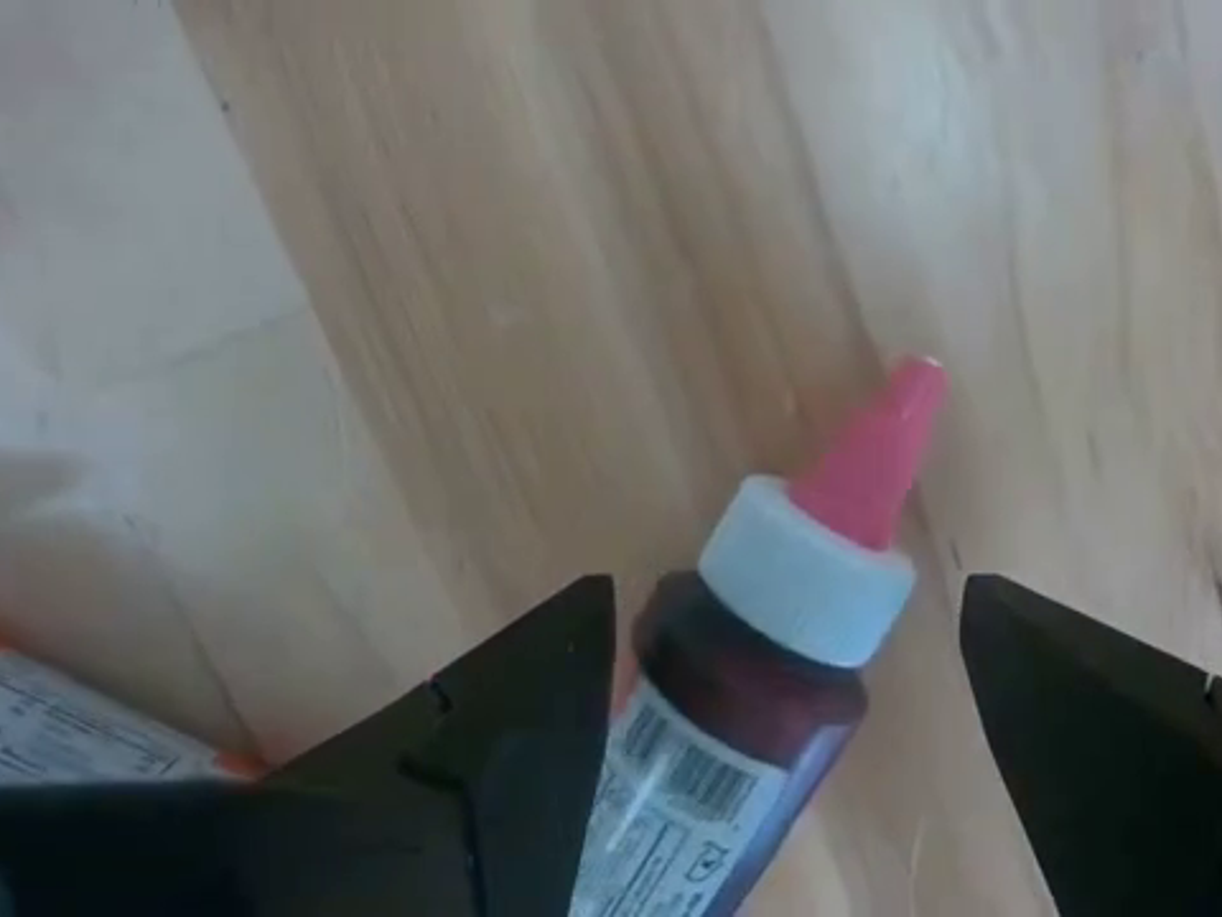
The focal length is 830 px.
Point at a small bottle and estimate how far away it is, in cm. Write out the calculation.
Location: (762, 627)
Endpoints: (650, 599), (859, 678)
Apparent size = √((859 - 650)² + (678 - 599)²) = 223 px
True size ≈ 2.9 cm
Depth = focal length · true size / apparent size = 830 · 2.9 / 223 = 10.8 cm
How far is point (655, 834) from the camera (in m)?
0.103
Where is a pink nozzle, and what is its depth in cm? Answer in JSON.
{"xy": [851, 492], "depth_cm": 10.8}
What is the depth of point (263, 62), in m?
0.113
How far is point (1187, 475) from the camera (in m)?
0.127
